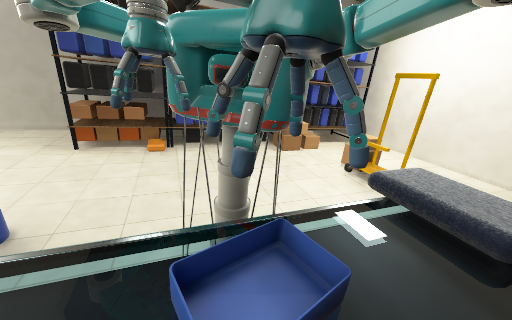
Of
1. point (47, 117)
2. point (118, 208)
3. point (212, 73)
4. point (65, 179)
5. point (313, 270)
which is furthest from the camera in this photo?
point (47, 117)

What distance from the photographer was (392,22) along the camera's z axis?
1.167 ft

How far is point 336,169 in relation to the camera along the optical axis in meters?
3.26

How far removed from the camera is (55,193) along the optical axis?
79.08 inches

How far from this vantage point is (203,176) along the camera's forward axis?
8.620 ft

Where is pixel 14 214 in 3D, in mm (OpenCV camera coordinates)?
(-1923, 434, 1688)

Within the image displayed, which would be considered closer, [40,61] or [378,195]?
[378,195]

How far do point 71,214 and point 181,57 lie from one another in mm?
1880

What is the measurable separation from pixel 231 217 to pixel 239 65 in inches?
26.50

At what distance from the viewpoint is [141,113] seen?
3367mm

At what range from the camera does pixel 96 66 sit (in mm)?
2888

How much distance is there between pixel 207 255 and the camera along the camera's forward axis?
0.976 ft

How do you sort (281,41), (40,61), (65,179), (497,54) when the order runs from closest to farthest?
(281,41)
(65,179)
(497,54)
(40,61)

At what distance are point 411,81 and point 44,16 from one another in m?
5.37

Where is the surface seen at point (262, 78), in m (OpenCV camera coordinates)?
(0.004, -0.052, 0.135)

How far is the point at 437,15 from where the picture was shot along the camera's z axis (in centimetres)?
31.8

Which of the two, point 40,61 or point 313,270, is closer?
point 313,270

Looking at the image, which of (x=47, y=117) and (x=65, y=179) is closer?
(x=65, y=179)

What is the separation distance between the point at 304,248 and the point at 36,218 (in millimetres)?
2260

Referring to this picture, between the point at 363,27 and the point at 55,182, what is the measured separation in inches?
115.61

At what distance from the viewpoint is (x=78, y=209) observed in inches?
71.51

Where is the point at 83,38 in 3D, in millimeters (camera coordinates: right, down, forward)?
(-2386, -1681, 2934)

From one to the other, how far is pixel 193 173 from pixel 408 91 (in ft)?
14.75
